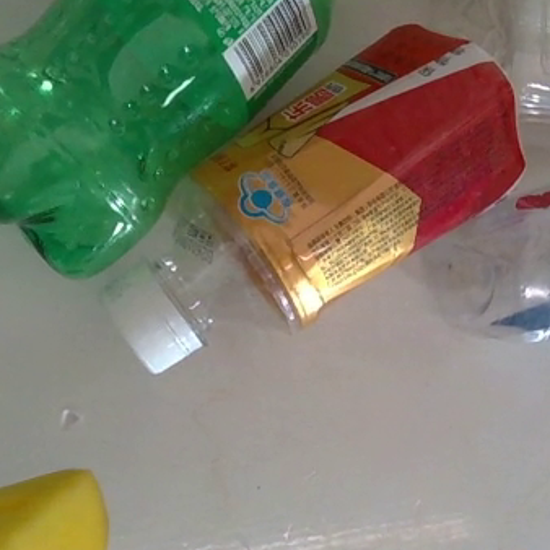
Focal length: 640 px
Tell me if the fingertips are on the left or right side of the green bottle as seen in the image.
Right
Avoiding the green bottle: gripper up or down in frame?
Down
Moving the gripper 20 cm ahead, are its fingertips left short of the green bottle?
No
